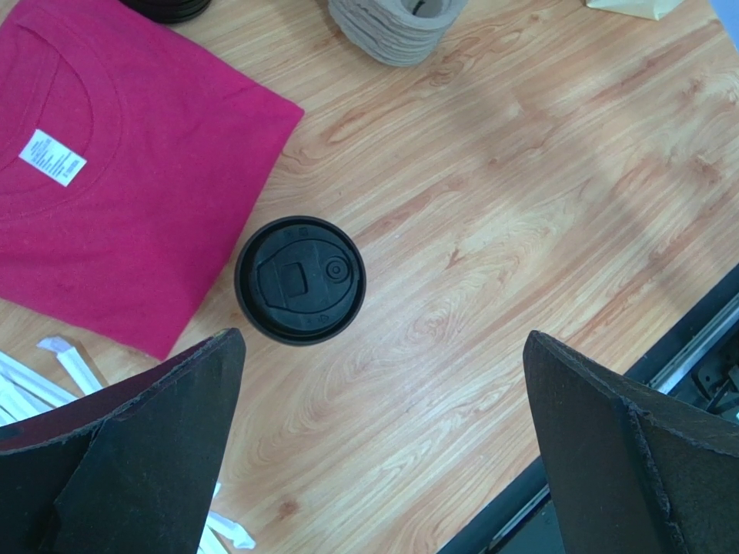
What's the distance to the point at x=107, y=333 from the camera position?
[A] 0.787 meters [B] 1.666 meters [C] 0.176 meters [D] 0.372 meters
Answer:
D
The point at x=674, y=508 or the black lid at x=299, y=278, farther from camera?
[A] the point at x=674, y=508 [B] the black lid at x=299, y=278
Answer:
B
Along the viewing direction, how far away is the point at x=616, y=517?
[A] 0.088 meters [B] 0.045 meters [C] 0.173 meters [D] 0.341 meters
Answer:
A
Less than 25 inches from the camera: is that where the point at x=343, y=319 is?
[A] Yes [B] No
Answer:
A
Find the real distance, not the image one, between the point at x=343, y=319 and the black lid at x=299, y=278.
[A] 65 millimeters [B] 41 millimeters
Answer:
B
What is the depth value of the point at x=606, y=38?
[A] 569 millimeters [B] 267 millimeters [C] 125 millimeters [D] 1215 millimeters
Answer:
A
